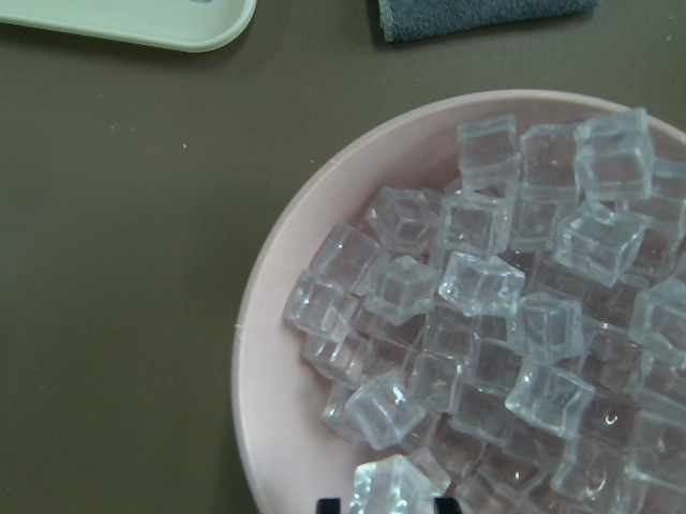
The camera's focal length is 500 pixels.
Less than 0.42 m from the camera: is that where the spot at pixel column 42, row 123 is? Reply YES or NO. YES
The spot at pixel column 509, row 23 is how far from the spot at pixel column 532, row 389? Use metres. approx 0.207 m
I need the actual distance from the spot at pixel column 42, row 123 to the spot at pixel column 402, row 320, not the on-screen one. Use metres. It comes to 0.250 m.
